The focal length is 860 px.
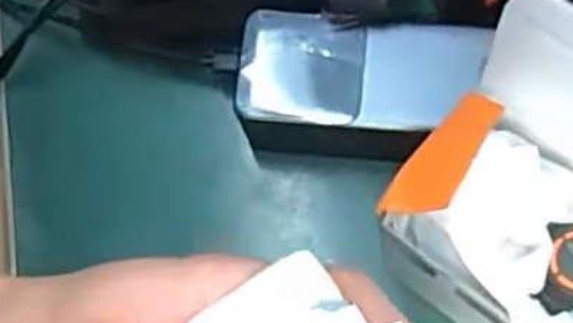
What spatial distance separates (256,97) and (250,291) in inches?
6.25

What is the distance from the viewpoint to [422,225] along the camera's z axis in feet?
1.014

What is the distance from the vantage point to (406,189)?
0.295 meters

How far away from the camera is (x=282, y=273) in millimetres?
231

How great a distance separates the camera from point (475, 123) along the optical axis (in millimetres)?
281

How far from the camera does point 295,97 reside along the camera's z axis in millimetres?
382

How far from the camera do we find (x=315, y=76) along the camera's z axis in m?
0.383

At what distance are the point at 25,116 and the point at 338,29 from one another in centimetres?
19.0

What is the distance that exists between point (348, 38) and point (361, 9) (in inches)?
0.62

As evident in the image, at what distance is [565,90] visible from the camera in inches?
10.56

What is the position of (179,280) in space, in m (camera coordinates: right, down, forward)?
(-0.031, 0.034, 0.254)

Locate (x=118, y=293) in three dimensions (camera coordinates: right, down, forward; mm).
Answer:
(-48, 38, 254)

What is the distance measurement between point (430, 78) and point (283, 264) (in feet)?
0.540

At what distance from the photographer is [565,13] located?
235 mm

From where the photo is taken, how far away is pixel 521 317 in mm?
293

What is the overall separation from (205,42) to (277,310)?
8.07 inches

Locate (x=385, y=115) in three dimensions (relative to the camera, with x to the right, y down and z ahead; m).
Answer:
(0.043, -0.020, 0.368)

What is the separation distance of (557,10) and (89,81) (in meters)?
0.290
